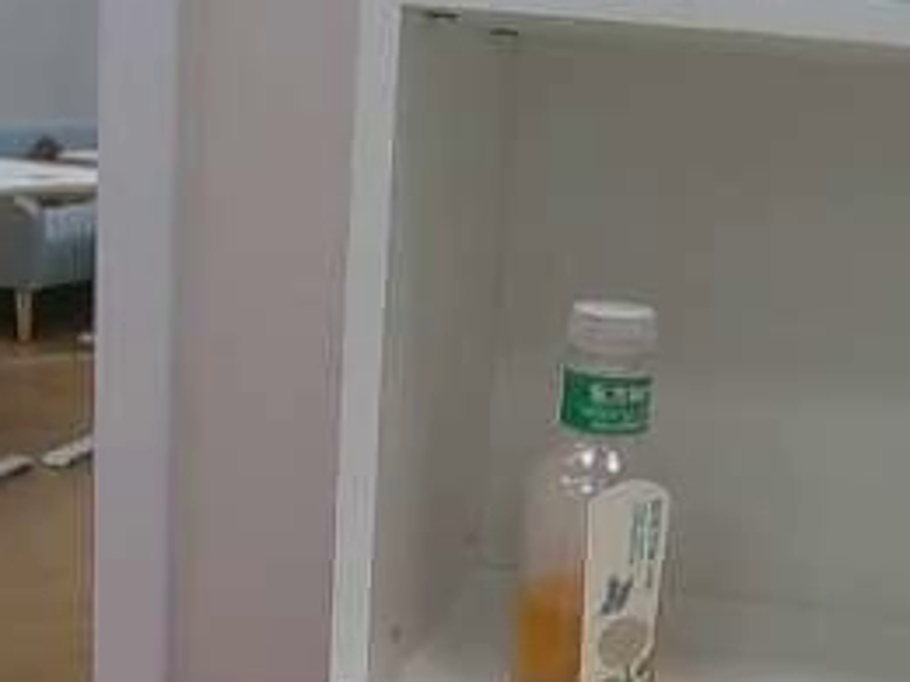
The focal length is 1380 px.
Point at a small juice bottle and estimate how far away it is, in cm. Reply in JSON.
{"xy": [596, 515], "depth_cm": 62.2}
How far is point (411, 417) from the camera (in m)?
0.675
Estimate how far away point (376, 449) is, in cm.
62.0
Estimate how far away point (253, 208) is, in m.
0.867
